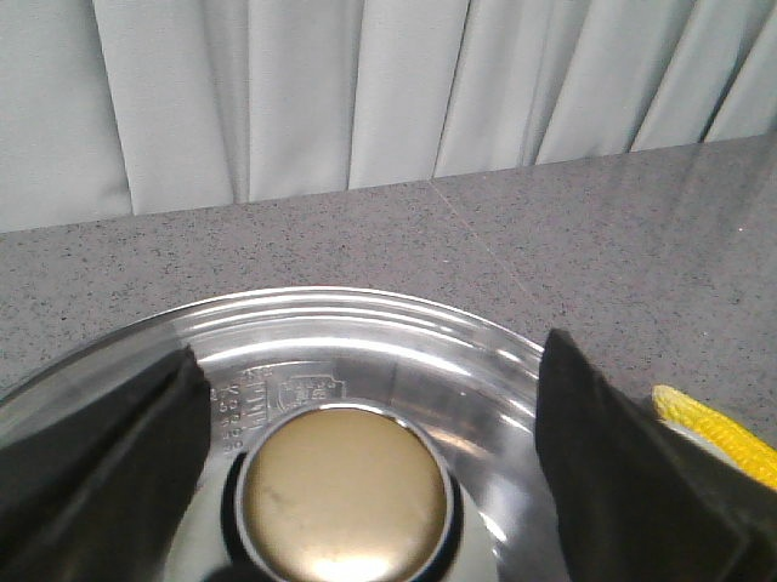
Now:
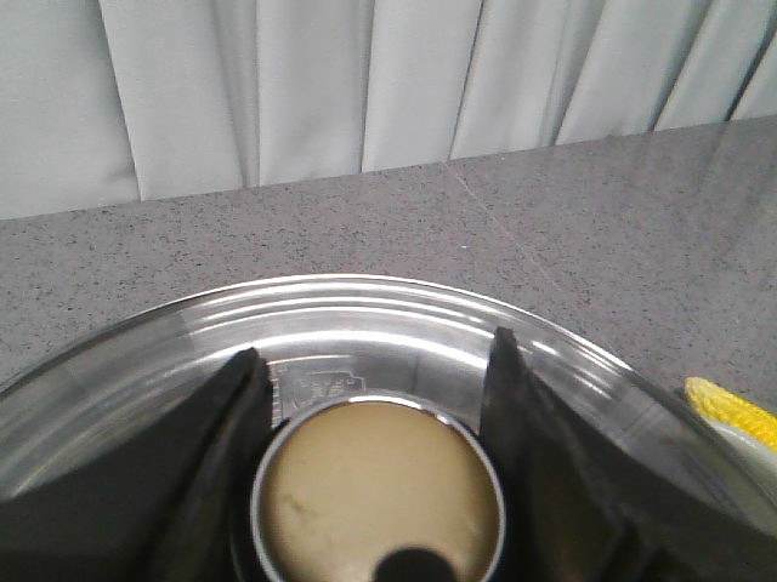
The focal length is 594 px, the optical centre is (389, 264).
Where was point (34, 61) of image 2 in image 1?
[34, 81]
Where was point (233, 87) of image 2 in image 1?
[225, 107]
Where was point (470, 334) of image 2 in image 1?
[444, 342]
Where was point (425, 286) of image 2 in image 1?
[402, 299]
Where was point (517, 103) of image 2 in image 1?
[498, 124]
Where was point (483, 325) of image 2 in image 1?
[456, 335]
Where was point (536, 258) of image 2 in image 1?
[514, 273]
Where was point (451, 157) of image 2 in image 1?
[434, 175]
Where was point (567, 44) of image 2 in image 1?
[545, 68]
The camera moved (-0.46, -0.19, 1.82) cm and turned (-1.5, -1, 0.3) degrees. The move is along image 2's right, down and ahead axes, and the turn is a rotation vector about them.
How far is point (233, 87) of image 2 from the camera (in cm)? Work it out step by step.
Match in image 1: (225, 107)
Lens distortion: small
With the camera's turn undone = (225, 107) rotated by (1.5, 1, -0.3) degrees = (234, 92)
Shift in y = 92 - 87 = 5 px, too small to triangulate
Depth by eye: about 45.4 cm
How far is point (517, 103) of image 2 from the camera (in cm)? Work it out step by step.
Match in image 1: (498, 124)
Lens distortion: small
With the camera's turn undone = (498, 124) rotated by (1.5, 1, -0.3) degrees = (509, 106)
Shift in x = 509 - 517 = -8 px, too small to triangulate
Depth by eye: about 57.4 cm
